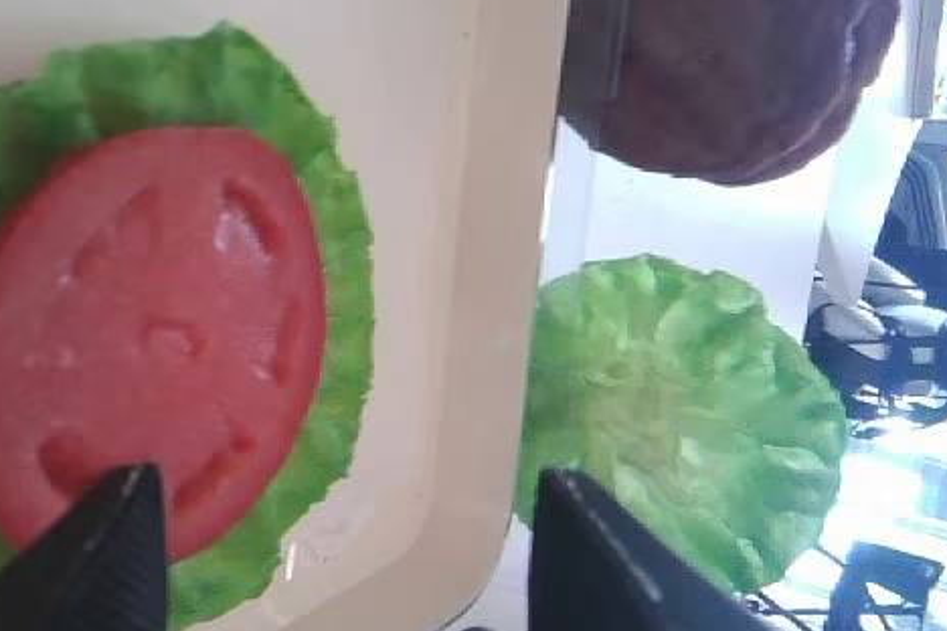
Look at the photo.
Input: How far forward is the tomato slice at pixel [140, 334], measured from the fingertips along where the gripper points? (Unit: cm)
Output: 5.1
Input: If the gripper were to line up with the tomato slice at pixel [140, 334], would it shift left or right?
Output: left
